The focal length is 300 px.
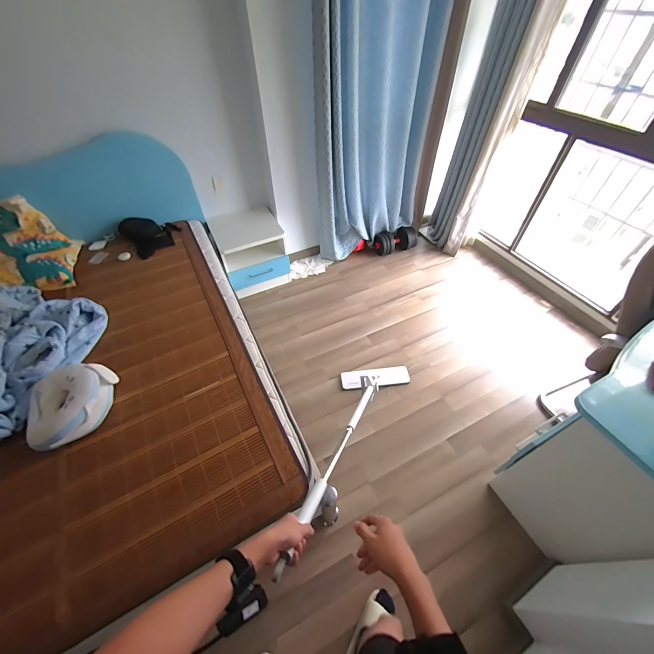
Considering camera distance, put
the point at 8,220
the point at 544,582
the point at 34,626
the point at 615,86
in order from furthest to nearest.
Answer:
the point at 615,86
the point at 8,220
the point at 544,582
the point at 34,626

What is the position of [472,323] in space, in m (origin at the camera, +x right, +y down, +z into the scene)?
(1.003, -0.024, 2.061)

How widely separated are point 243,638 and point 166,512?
0.62 meters

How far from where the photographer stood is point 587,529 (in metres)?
1.03

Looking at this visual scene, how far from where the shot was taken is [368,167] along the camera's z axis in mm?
2019

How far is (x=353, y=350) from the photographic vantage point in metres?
1.89

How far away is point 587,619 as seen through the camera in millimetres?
804

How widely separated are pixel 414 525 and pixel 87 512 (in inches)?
48.24

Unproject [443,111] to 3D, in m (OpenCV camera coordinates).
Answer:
(0.773, -1.431, 1.990)

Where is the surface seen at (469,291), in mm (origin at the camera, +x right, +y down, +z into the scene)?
(1072, -268, 2253)

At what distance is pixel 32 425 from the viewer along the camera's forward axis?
3.384 ft

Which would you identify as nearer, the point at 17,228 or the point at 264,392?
the point at 264,392

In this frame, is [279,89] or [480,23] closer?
[279,89]

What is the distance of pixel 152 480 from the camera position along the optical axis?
0.95 metres

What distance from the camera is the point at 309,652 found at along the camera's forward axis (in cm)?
106.8

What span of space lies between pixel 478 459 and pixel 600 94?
7.347ft

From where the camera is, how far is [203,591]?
0.39 m

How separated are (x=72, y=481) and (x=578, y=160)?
122.26 inches

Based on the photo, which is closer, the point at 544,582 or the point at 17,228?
the point at 544,582

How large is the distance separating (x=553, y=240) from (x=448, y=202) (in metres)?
0.79

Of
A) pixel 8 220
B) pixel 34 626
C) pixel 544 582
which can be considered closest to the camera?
pixel 34 626

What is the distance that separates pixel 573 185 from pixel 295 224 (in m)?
1.94

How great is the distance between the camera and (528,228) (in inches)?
88.30
